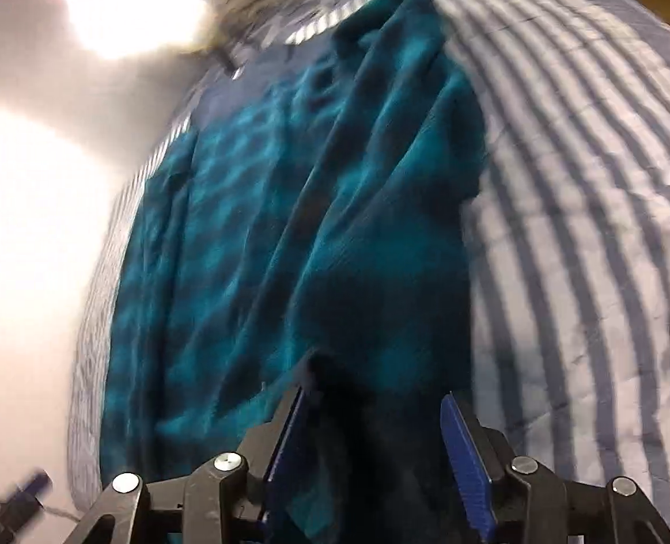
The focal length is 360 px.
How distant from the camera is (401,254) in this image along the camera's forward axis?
16.5cm

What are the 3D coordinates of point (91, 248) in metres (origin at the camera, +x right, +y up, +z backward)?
(-0.592, 0.065, -0.710)

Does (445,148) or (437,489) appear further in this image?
(445,148)

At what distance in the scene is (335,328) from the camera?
0.526ft

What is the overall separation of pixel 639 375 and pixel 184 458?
0.291 m

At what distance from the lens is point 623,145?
0.151 meters

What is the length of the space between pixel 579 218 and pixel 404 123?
12.0 centimetres

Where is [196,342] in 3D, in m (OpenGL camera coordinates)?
(-0.111, -0.054, -0.263)

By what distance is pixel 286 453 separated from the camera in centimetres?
8.4

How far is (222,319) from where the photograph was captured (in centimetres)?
25.7

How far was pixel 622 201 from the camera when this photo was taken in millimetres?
144

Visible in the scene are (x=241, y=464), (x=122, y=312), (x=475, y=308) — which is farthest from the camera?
(x=122, y=312)

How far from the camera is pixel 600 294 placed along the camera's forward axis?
5.43 inches

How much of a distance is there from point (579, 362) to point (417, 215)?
10.9 centimetres

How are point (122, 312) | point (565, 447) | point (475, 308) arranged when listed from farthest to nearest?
point (122, 312) → point (475, 308) → point (565, 447)

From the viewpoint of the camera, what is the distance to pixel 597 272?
0.142 meters

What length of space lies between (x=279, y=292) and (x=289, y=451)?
0.459 feet

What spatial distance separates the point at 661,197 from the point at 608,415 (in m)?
0.122

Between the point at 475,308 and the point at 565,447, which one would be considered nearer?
the point at 565,447

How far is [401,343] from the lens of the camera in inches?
6.03

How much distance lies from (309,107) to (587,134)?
244 millimetres

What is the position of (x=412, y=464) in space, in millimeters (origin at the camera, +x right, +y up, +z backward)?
(31, -81, -131)

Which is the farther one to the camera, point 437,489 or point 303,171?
point 303,171
